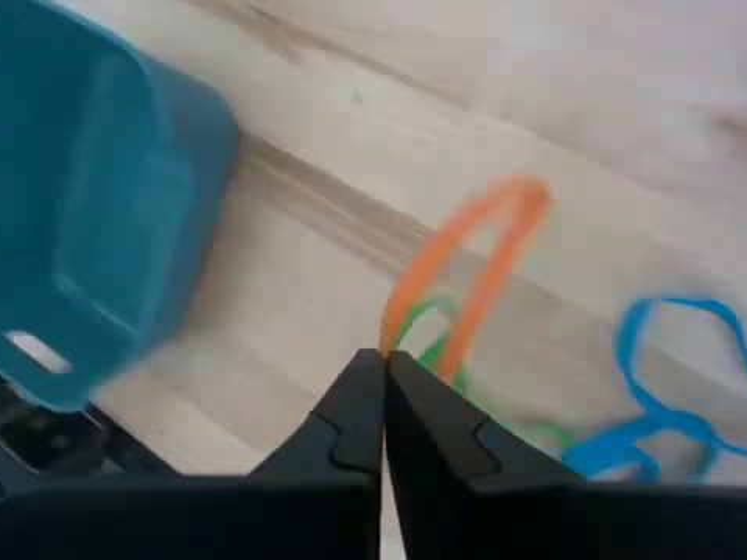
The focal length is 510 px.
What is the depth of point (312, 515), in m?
0.035
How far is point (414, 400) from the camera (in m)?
0.080
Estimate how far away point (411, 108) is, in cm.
19.1
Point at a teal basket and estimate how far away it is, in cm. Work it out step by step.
Position in the image: (94, 150)
Edge pixels: (12, 382), (120, 39)
Apparent size = √((120 − 12)² + (382 − 39)²) = 360 px
Real size ≈ 16.2 cm
Depth = focal length × real size ÷ apparent size = 510 × 16.2 ÷ 360 = 22.9 cm
